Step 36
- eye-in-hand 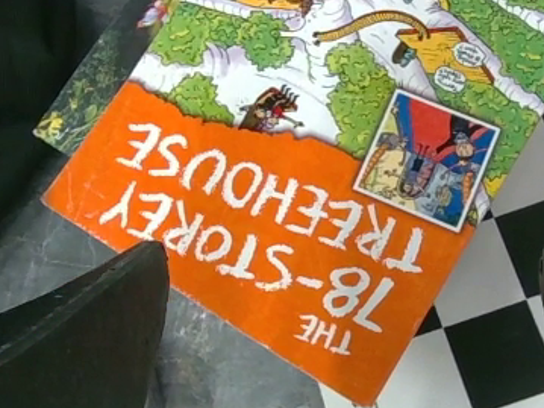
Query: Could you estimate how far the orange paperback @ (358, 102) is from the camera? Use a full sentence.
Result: The estimated depth of the orange paperback @ (358, 102) from the camera is 22 cm.
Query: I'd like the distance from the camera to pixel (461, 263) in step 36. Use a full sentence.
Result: Pixel (461, 263) in step 36 sits 27 cm from the camera.
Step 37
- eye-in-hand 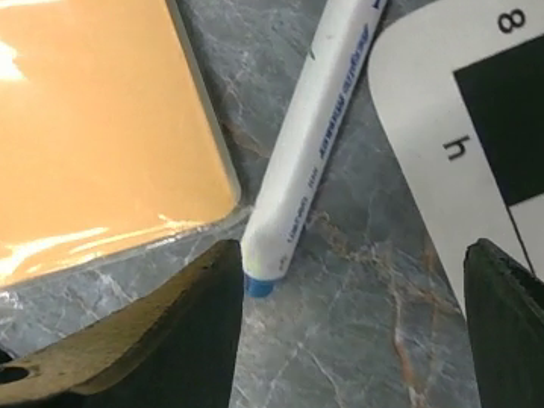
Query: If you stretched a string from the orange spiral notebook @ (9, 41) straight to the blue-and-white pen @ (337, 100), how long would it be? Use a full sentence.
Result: Going straight from the orange spiral notebook @ (9, 41) to the blue-and-white pen @ (337, 100) covers 8 cm.
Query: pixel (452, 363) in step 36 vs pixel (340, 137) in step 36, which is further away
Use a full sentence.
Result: Between pixel (452, 363) in step 36 and pixel (340, 137) in step 36, the greater distance from the camera belongs to pixel (452, 363) in step 36.
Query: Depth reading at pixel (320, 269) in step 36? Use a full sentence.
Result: Seen from the camera, pixel (320, 269) in step 36 lies at a depth of 22 cm.
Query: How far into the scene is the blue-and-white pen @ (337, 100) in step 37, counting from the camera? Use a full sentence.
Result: The depth of the blue-and-white pen @ (337, 100) in step 37 is 15 cm.
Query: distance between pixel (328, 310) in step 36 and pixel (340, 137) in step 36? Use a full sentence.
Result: Measured point to point, pixel (328, 310) in step 36 and pixel (340, 137) in step 36 are 6 cm apart.
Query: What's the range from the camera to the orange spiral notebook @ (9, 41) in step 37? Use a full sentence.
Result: The orange spiral notebook @ (9, 41) in step 37 sits 16 cm from the camera.
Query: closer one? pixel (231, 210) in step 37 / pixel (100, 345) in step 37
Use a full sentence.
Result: Between pixel (231, 210) in step 37 and pixel (100, 345) in step 37, the one more in the foreground is pixel (100, 345) in step 37.
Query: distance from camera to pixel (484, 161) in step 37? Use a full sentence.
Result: Pixel (484, 161) in step 37 appears at a camera distance of 16 cm.
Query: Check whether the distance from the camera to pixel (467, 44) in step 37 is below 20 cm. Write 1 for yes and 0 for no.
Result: 1
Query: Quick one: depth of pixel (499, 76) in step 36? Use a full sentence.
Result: The depth of pixel (499, 76) in step 36 is 21 cm.
